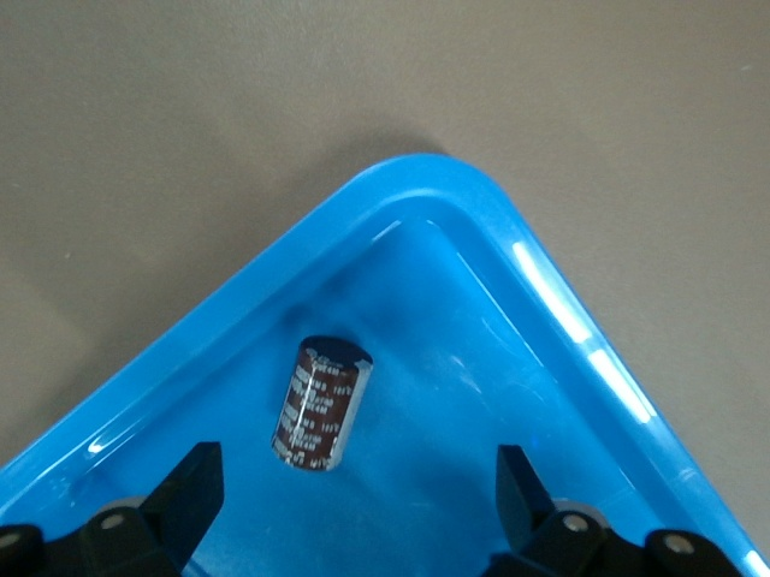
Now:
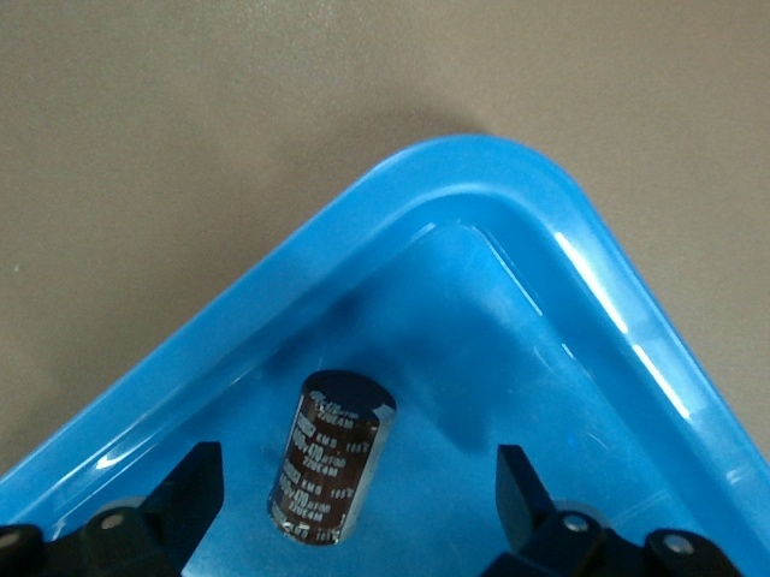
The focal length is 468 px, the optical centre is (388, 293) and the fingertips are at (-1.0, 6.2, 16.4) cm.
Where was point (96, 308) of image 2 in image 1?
[132, 287]
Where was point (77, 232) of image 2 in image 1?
[118, 226]
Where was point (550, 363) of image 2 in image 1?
[495, 331]
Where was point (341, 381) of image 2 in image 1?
[329, 343]
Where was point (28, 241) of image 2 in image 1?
[77, 233]
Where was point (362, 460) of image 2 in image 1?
[346, 401]
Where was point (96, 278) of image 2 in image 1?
[131, 262]
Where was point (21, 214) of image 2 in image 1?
[73, 211]
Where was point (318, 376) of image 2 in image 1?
[311, 339]
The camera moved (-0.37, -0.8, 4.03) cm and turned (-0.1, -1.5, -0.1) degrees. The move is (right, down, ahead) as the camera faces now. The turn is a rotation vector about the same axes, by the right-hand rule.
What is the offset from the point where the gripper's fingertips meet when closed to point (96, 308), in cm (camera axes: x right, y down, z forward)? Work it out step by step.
Same point in image 1: (132, 287)
Lens distortion: small
Corrected for the turn = (132, 287) rotated by (0.1, 1.5, 0.1) degrees = (148, 286)
Disparity in x = 148 − 96 = 52 px
Pixels from centre = 148 − 388 = -240 px
Depth = (focal length × move right − pixels from centre × move ahead) / disparity = (468 × (-0.37) − (-240) × 4.03) / 52 = (-173.16 − (-967.2)) / 52 = 794.04 / 52 = 15.3 cm
Right of the camera ≈ -9.7 cm
Down from the camera ≈ 0.5 cm
Offset = (right, down, depth) − fingertips = (-9.7, 0.5, 15.3) − (-1.0, 6.2, 16.4) = (-8.7, -5.7, -1.1) cm
Between the fingers? no
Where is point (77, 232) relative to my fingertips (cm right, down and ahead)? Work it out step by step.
Same point in image 1: (118, 226)
Lens distortion: small
Corrected for the turn = (118, 226) rotated by (0.1, 1.5, 0.1) degrees = (134, 226)
Disparity in x = 134 − 77 = 57 px
Pixels from centre = 134 − 388 = -254 px
Depth = (focal length × move right − pixels from centre × move ahead) / disparity = (468 × (-0.37) − (-254) × 4.03) / 57 = (-173.16 − (-1023.62)) / 57 = 850.46 / 57 = 14.9 cm
Right of the camera = (x − centre x) × depth / focal length = (77 − 388) × 14.9 / 468 = -9.9 cm
Down from the camera = (y − centre y) × depth / focal length = (232 − 293) × 14.9 / 468 = -1.9 cm
Offset = (right, down, depth) − fingertips = (-9.9, -1.9, 14.9) − (-1.0, 6.2, 16.4) = (-8.9, -8.1, -1.5) cm
Between the fingers? no
